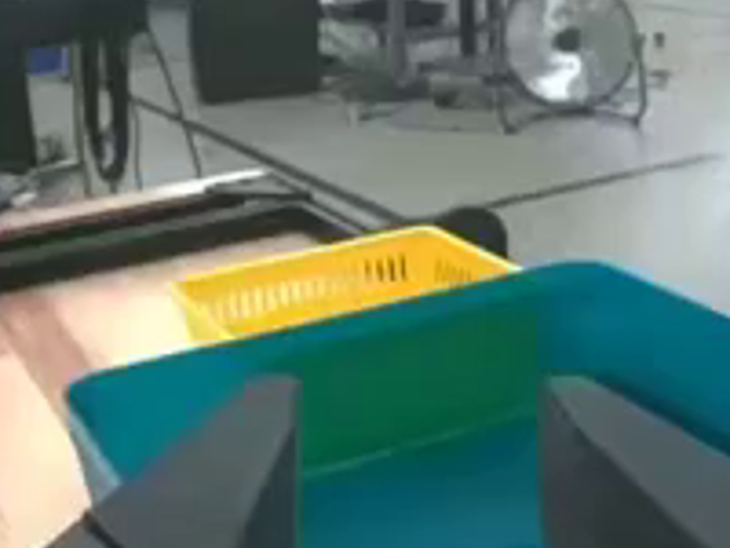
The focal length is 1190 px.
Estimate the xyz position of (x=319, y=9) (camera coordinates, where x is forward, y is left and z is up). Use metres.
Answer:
(5.072, 0.200, 1.142)

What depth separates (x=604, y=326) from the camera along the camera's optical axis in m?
0.544

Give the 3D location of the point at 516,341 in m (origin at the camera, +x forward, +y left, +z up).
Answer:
(0.546, -0.068, -0.030)

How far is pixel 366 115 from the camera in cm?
484.7

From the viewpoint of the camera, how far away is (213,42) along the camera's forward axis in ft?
16.367

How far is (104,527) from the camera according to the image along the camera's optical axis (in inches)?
2.94

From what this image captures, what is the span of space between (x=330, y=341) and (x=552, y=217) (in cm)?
313.8

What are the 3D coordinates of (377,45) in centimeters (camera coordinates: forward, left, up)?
(524.2, -5.2, 101.4)

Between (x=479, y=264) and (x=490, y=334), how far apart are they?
76 mm

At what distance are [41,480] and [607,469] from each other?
1.532ft

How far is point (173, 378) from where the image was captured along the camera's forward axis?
47.3cm

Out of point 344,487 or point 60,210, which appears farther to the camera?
point 60,210

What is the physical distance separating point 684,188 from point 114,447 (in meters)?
3.500

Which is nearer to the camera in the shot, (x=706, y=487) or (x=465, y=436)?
(x=706, y=487)

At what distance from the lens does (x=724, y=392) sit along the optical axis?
0.487 metres

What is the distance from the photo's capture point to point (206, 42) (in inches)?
196.33

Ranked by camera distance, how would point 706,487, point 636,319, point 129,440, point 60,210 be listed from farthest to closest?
point 60,210, point 636,319, point 129,440, point 706,487

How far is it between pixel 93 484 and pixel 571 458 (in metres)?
0.362

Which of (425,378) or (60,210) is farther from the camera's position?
(60,210)

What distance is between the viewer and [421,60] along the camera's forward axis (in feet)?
16.740

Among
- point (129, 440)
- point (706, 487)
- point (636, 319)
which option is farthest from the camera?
point (636, 319)

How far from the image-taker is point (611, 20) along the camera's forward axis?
15.011 feet

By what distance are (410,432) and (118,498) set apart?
0.456 meters
